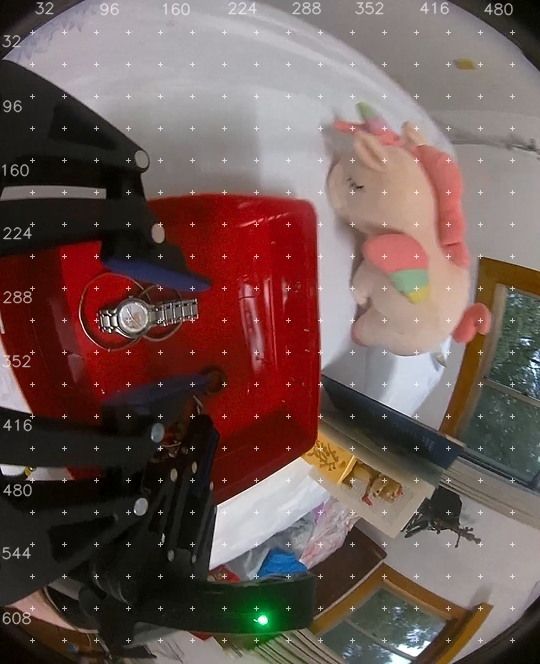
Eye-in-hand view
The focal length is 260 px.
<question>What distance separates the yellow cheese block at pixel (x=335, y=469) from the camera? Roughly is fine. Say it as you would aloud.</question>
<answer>thirty-three centimetres</answer>
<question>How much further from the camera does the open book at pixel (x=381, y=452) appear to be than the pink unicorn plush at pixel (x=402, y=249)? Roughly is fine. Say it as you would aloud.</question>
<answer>four centimetres</answer>
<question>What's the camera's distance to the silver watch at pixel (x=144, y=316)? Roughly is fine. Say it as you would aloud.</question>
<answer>eighteen centimetres</answer>
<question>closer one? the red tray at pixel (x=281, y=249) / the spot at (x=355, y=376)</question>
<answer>the red tray at pixel (x=281, y=249)</answer>
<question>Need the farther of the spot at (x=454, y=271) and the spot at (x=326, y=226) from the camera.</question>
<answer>the spot at (x=326, y=226)</answer>
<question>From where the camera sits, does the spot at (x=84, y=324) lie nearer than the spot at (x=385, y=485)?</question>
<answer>yes</answer>
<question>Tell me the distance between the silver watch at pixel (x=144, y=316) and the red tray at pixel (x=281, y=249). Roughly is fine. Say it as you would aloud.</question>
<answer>fourteen centimetres</answer>
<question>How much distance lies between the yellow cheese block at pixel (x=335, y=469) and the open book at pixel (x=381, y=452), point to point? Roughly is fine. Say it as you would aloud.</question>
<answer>ten centimetres</answer>
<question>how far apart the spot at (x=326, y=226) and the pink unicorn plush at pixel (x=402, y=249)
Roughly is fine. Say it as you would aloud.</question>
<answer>eleven centimetres</answer>
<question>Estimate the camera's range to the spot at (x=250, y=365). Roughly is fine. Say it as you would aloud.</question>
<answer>twenty-seven centimetres</answer>
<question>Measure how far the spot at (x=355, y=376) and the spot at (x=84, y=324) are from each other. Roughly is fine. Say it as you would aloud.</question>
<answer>thirty-nine centimetres</answer>
